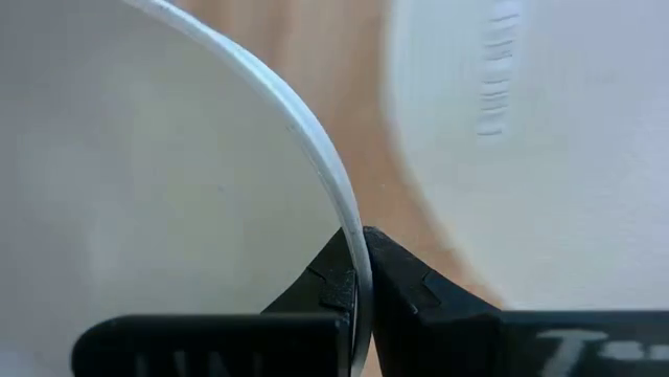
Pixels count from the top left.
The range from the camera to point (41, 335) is 13.5 centimetres.
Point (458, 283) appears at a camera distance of 20.3 centimetres.
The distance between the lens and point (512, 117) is 18.8 centimetres.
